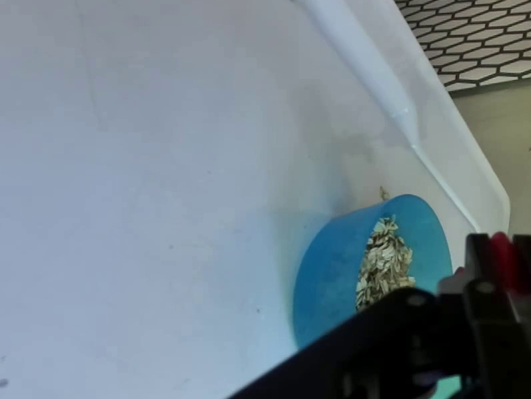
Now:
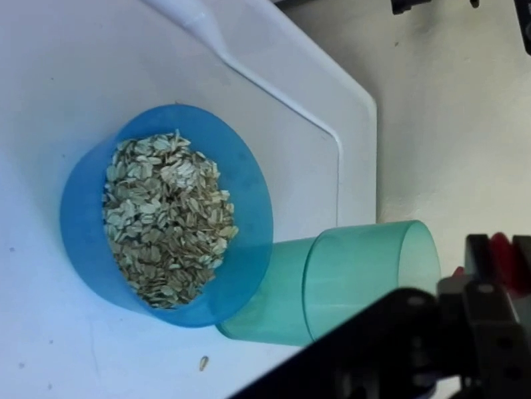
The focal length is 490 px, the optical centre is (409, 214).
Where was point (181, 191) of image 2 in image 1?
[377, 272]
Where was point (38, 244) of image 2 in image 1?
[274, 307]
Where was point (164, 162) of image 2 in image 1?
[374, 243]
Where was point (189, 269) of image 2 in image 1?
hidden
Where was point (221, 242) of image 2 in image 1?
hidden
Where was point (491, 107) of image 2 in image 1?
out of view
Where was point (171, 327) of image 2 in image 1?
out of view
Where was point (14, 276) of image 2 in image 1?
[254, 336]
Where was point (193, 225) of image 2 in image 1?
hidden
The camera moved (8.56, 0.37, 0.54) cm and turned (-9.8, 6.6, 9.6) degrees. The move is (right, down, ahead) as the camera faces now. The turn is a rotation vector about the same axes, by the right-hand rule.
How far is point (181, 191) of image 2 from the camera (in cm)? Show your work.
Same point in image 1: (377, 272)
Lens distortion: small
With the camera's turn undone = (377, 272) rotated by (9.8, -6.6, -9.6) degrees = (323, 198)
Shift in x = 323 - 181 = 142 px
Pixels from centre = 323 - 409 = -86 px
Depth = (focal length · move right - pixels from centre · move ahead) / shift = (490 · 8.56 - (-86) · 0.54) / 142 = (4194.4 - (-46.44)) / 142 = 4240.84 / 142 = 29.9 cm
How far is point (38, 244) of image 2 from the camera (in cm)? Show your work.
Same point in image 1: (274, 307)
Lens distortion: small
With the camera's turn undone = (274, 307) rotated by (9.8, -6.6, -9.6) degrees = (226, 250)
Shift in x = 226 - 38 = 188 px
Pixels from centre = 226 - 409 = -183 px
Depth = (focal length · move right - pixels from centre · move ahead) / shift = (490 · 8.56 - (-183) · 0.54) / 188 = (4194.4 - (-98.82)) / 188 = 4293.22 / 188 = 22.8 cm
